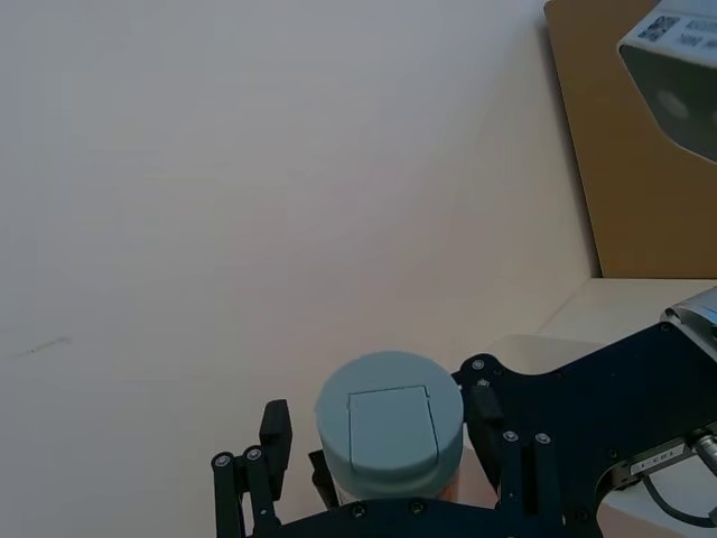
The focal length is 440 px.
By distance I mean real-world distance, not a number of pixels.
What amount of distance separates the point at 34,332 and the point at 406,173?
43.6cm

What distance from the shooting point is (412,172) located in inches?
23.37

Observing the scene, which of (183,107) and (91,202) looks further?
(183,107)

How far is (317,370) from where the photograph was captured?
502 mm

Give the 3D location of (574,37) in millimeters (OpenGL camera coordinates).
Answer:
(345, 363, -706)

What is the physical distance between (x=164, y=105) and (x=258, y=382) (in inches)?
11.25

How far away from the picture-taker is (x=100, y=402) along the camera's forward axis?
372 millimetres

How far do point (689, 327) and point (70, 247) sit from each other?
420mm

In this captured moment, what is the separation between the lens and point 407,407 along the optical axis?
160 millimetres

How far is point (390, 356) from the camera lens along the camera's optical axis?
175 mm

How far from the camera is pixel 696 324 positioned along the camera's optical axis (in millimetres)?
175

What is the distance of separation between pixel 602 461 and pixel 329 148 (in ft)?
1.419

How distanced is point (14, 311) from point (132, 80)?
0.716 ft

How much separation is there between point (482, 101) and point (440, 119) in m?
0.101

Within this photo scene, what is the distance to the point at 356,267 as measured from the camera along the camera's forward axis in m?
0.538

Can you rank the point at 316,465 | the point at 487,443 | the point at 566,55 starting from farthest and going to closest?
the point at 566,55 > the point at 316,465 > the point at 487,443

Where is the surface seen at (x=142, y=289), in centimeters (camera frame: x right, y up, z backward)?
(-19.6, -2.5, -39.6)

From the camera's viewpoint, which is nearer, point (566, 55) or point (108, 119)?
point (108, 119)

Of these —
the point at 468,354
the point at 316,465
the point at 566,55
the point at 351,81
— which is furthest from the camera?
the point at 566,55

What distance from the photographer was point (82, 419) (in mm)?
364

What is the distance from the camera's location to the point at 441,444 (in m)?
0.154

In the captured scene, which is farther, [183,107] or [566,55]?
[566,55]

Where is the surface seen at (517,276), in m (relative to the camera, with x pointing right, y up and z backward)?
(0.260, -0.023, -0.732)
